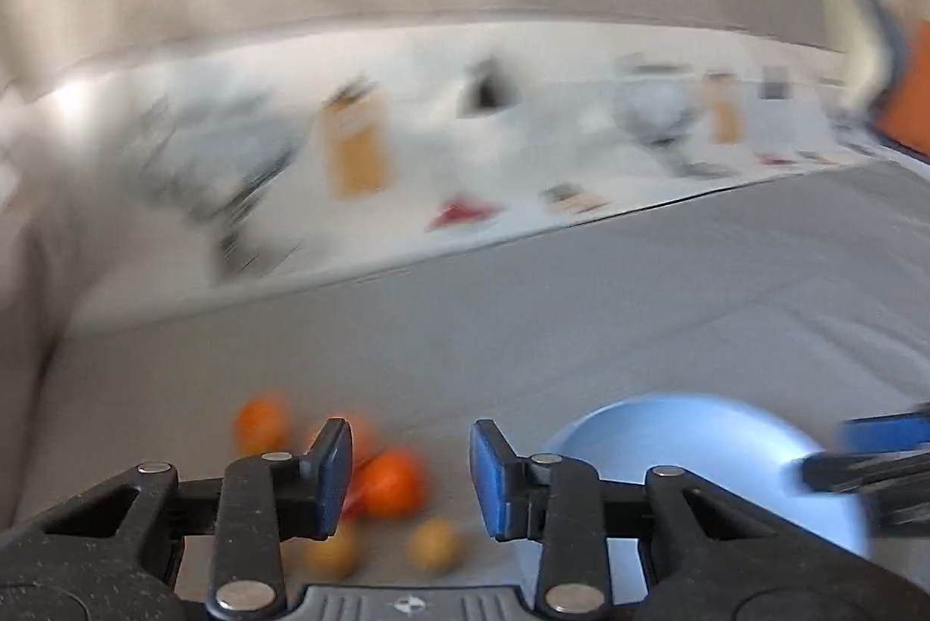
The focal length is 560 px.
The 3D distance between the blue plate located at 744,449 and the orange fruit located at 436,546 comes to 0.205 m.
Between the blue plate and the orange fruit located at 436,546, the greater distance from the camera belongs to the blue plate.
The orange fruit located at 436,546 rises 0.026 m from the table.
